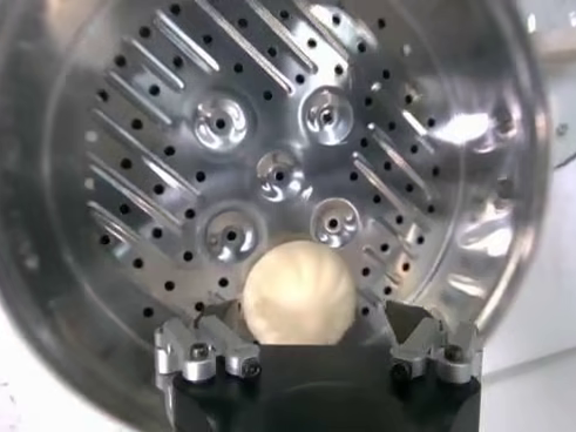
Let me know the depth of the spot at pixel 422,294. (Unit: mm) About 277 mm
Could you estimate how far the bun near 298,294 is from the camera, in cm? About 23 cm
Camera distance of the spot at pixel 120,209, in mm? About 239 mm
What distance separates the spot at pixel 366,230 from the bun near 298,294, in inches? About 3 in
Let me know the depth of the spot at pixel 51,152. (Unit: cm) About 21 cm
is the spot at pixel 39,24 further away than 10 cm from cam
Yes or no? Yes
